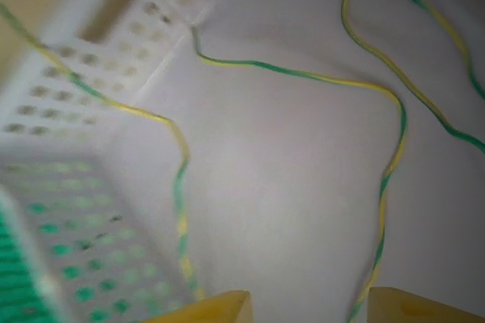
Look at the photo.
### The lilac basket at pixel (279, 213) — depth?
about 26.7 centimeters

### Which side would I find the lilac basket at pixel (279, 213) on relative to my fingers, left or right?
left

